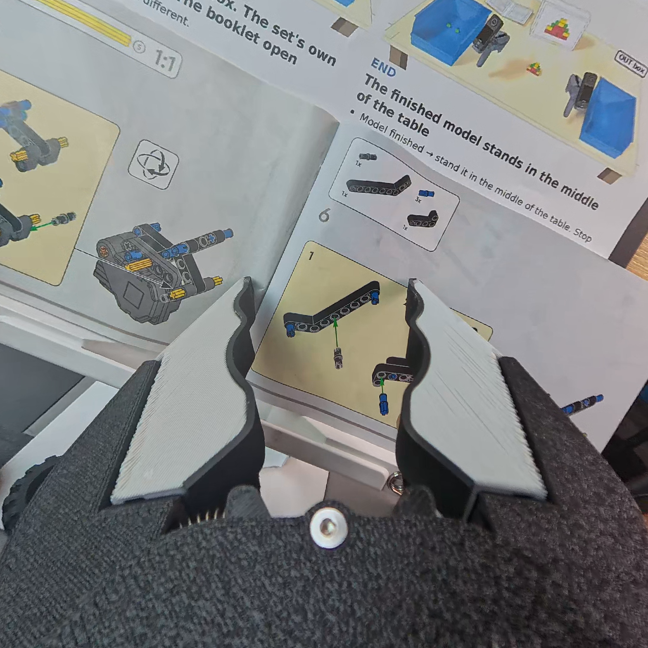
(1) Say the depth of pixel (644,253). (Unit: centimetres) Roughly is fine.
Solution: 15
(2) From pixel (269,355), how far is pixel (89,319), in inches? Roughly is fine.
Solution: 3
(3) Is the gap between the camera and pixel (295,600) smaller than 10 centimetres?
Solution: yes
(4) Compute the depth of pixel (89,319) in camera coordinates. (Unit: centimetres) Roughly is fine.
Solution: 14
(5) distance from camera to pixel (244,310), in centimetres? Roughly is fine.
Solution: 12
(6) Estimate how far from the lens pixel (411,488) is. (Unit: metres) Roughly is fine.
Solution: 0.06
